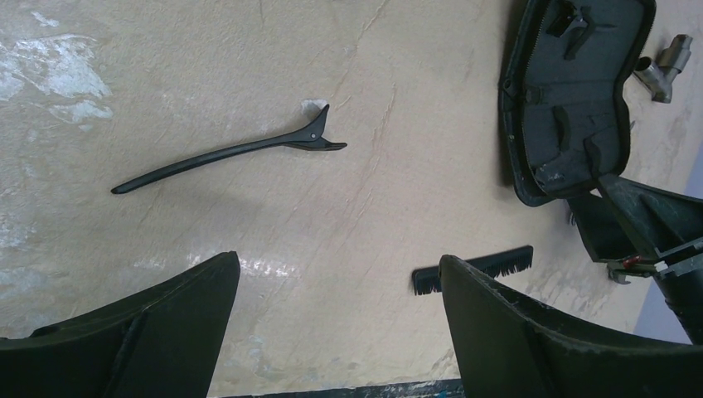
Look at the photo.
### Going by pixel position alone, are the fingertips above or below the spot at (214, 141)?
below

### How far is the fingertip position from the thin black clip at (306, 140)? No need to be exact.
3 inches

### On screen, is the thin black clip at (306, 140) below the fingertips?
no

